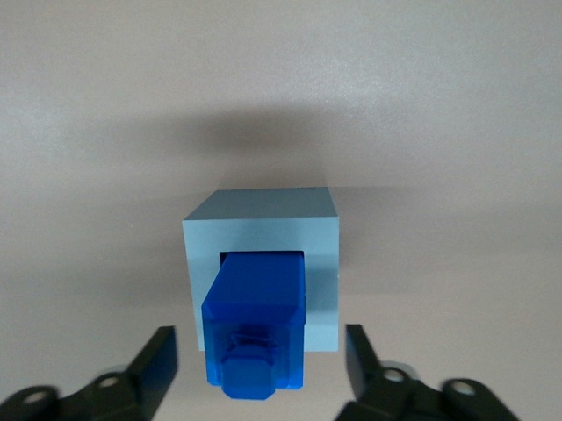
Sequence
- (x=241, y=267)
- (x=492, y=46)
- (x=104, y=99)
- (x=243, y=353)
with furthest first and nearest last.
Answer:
(x=104, y=99) → (x=492, y=46) → (x=241, y=267) → (x=243, y=353)

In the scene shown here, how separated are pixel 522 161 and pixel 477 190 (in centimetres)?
3.9

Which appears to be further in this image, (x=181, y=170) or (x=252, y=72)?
(x=181, y=170)

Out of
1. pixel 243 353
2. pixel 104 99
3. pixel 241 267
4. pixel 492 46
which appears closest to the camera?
pixel 243 353

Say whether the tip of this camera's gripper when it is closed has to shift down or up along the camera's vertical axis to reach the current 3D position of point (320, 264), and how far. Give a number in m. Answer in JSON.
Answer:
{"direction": "up", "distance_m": 0.021}

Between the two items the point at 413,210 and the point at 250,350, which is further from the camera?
the point at 413,210

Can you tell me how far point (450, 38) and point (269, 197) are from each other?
6.73 inches

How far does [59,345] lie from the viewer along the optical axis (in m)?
0.319

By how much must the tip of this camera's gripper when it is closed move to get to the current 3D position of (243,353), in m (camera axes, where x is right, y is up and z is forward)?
(-0.007, -0.005, -0.018)

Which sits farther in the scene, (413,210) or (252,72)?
(413,210)

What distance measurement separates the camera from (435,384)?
31.1cm

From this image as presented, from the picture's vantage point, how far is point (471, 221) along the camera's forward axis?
0.270 meters

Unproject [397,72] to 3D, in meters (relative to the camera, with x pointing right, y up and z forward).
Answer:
(0.081, 0.101, 0.244)

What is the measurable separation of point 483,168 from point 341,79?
5.09 inches

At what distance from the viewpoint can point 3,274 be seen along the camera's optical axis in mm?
302

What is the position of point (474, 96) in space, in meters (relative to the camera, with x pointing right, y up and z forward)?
(0.139, 0.084, 0.246)

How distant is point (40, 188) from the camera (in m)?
0.279

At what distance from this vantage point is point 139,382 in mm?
106

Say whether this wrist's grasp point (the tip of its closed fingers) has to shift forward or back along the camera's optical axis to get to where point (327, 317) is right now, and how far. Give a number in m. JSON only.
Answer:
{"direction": "forward", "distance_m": 0.056}

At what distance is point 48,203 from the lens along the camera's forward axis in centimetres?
28.3

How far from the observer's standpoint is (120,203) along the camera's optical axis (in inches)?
11.02

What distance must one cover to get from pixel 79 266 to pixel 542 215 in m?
0.390

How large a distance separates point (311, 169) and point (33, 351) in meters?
0.317

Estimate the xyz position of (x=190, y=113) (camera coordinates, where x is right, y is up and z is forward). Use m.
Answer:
(-0.072, 0.075, 0.258)

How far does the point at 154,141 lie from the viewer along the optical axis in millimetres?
265

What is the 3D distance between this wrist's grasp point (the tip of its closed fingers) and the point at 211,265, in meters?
0.065

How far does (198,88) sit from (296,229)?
138 millimetres
